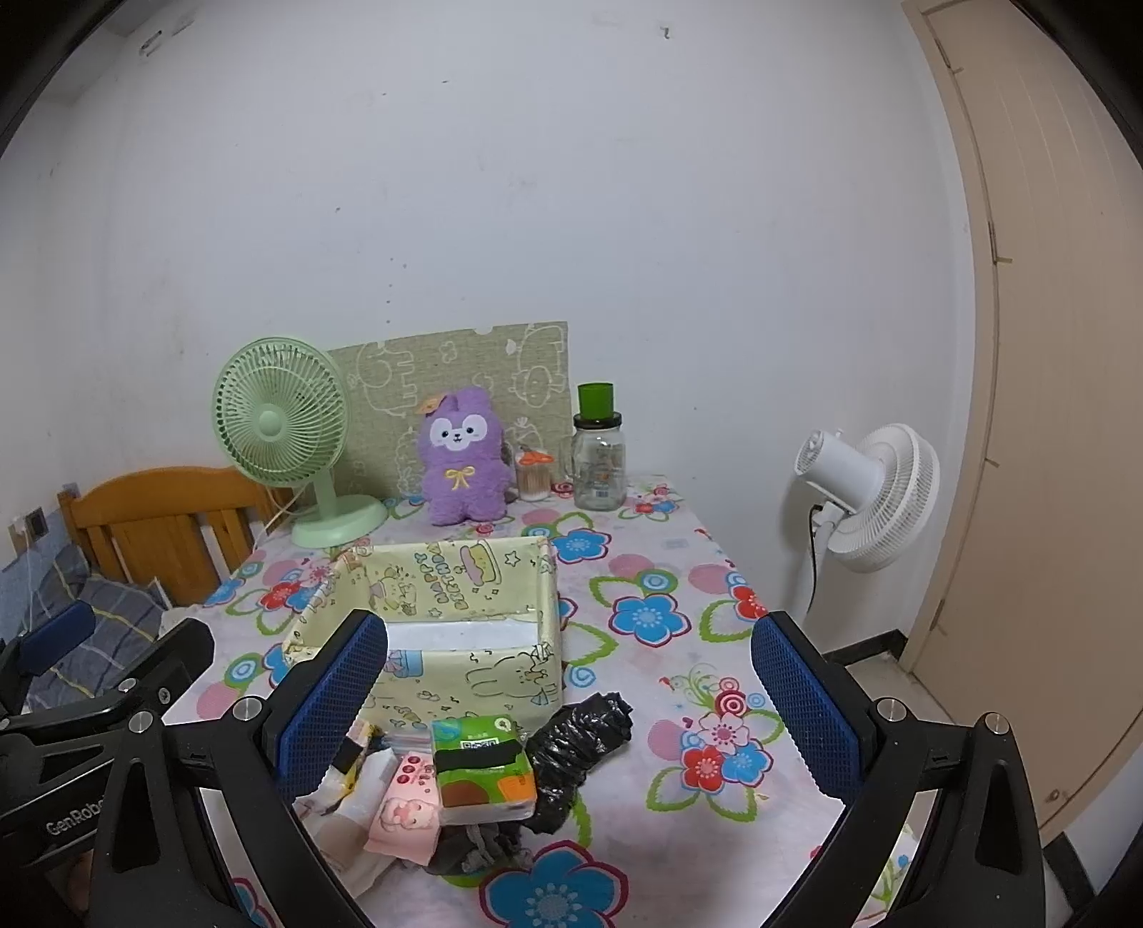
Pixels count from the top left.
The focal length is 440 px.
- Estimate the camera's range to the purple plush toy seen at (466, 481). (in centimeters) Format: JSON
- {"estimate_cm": 62.7}
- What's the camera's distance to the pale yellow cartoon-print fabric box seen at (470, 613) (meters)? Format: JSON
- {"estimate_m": 0.401}
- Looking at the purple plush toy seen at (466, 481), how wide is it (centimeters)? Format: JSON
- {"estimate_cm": 12.3}
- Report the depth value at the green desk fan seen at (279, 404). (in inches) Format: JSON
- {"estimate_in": 18.6}
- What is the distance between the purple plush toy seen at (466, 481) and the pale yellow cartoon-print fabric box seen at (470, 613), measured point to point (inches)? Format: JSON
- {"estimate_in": 10.5}
